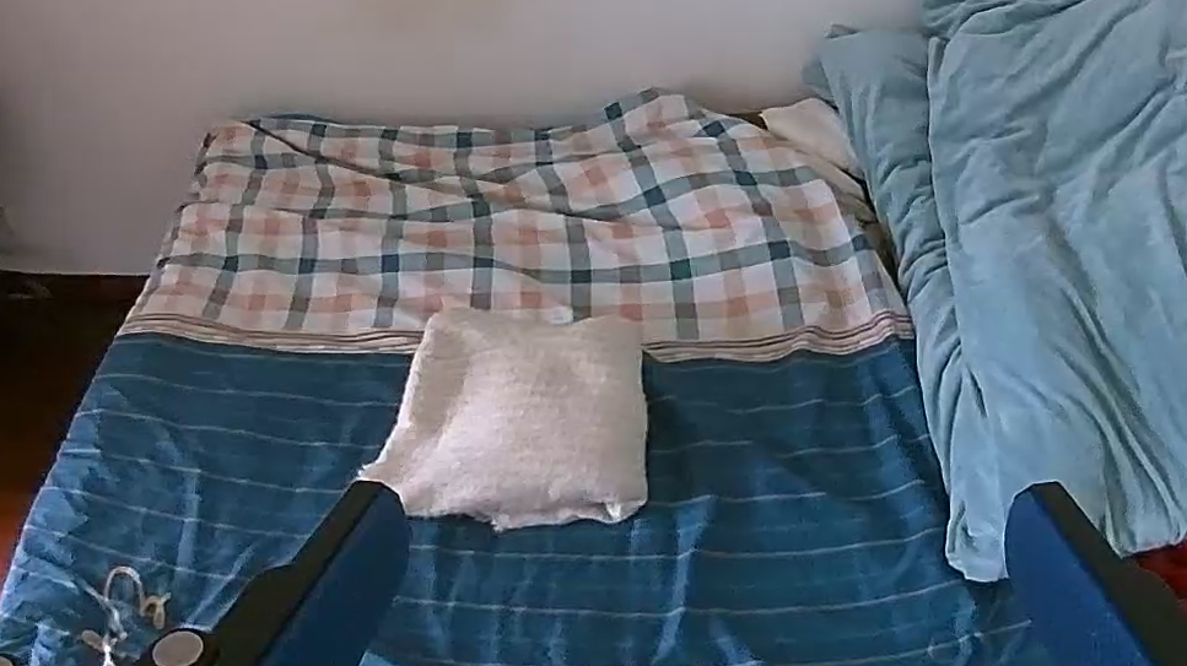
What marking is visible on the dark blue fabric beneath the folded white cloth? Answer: The dark blue fabric is marked with thin, pale stripes.
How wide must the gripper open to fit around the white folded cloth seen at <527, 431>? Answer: about 266mm
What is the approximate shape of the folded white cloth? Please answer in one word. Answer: Square
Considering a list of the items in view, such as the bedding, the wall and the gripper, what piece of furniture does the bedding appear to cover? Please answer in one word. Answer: Bed
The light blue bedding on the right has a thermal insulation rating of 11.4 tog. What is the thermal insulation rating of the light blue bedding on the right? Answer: 11.4 tog
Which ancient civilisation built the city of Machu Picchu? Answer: The Inca civilisation
